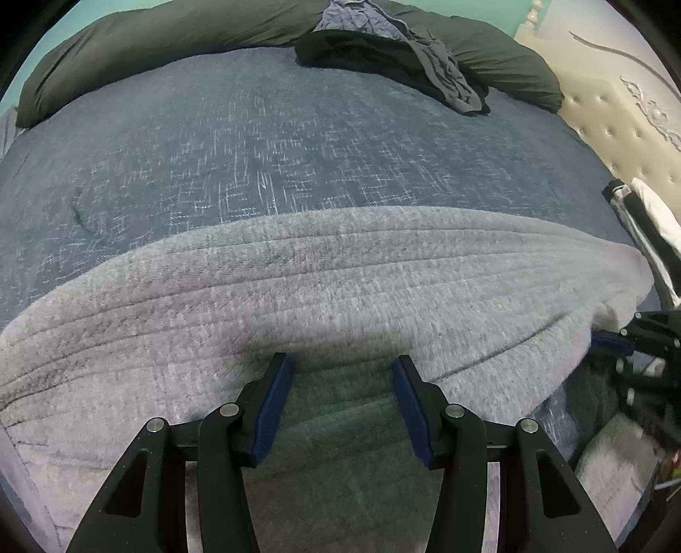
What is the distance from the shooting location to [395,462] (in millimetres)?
99

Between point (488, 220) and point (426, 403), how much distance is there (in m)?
0.137

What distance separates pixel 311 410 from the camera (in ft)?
0.351

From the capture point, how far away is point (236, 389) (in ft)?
0.345

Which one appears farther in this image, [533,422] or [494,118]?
[494,118]

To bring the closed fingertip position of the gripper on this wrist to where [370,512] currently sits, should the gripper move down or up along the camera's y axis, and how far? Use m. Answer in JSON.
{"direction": "down", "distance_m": 0.065}

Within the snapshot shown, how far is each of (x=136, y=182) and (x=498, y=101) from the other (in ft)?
2.609

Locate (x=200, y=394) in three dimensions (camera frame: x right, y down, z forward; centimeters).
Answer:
(-6.3, 4.8, 10.0)

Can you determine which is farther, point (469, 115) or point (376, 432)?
point (469, 115)

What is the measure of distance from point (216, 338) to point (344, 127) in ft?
0.741

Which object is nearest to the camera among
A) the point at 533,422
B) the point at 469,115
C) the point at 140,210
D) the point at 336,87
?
the point at 533,422

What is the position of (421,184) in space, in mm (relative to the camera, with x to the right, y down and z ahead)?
(68, -87, 203)

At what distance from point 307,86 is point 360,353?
0.340m

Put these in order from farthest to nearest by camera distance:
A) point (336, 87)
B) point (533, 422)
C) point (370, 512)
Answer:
point (336, 87), point (370, 512), point (533, 422)

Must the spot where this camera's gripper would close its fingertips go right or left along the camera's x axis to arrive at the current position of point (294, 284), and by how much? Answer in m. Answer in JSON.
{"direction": "left", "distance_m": 0.023}

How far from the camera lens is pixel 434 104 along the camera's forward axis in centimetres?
33.1

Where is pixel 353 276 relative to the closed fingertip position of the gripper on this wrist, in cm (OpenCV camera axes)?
(0.6, -4.1, 0.5)

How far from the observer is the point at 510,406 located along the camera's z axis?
11.6 centimetres

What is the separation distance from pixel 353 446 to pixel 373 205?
0.151 meters

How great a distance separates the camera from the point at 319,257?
0.431ft

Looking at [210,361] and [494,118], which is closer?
[210,361]

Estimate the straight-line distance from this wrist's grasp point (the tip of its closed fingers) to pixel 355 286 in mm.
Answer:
36

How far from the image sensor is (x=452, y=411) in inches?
2.96

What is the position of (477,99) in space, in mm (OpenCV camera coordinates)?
(255, -352, 345)

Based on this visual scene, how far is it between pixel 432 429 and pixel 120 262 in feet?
0.528

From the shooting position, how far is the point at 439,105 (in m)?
0.333

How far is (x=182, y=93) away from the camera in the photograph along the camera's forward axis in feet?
0.765
